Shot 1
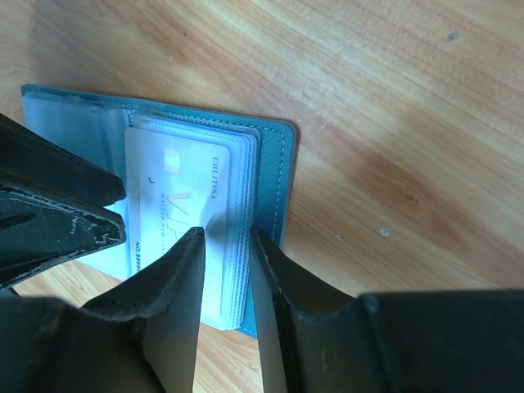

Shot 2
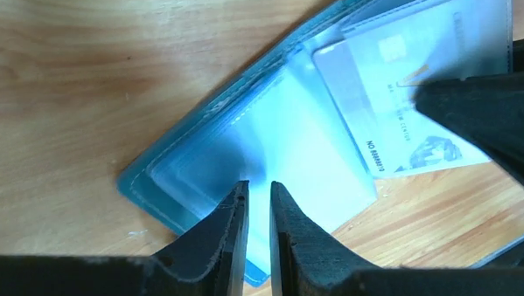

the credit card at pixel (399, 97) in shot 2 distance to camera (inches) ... 5.8
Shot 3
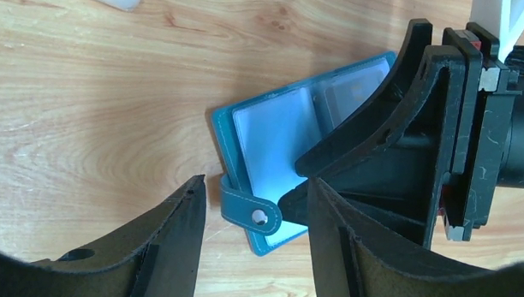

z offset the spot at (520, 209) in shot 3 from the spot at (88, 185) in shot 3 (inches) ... 6.6
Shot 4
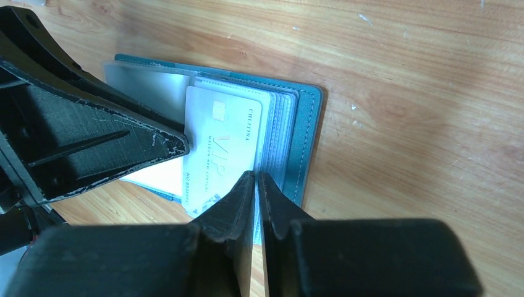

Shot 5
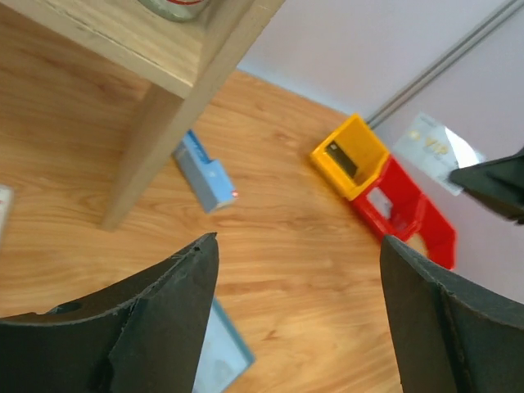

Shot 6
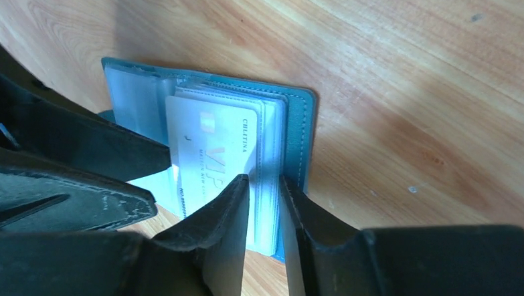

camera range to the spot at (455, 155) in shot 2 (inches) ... 6.5
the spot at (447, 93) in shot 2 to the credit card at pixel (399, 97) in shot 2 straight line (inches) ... 0.7
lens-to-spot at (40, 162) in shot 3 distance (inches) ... 7.8
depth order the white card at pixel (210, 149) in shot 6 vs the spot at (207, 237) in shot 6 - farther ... white card at pixel (210, 149) in shot 6
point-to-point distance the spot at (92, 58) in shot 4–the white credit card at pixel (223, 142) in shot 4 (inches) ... 6.7
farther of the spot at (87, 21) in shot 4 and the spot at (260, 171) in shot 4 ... spot at (87, 21) in shot 4
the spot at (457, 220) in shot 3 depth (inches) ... 6.9
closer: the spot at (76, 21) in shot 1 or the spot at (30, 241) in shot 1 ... spot at (30, 241) in shot 1
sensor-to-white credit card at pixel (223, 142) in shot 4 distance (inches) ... 6.1
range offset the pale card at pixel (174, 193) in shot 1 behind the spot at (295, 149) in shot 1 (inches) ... 0.8
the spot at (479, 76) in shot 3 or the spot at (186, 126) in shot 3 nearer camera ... spot at (479, 76) in shot 3
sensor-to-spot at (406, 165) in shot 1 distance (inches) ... 4.7
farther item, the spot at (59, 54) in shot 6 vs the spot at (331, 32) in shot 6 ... spot at (59, 54) in shot 6
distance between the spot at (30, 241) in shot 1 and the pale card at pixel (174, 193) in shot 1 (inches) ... 2.3
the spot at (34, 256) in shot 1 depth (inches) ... 5.0
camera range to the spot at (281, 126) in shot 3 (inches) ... 9.6
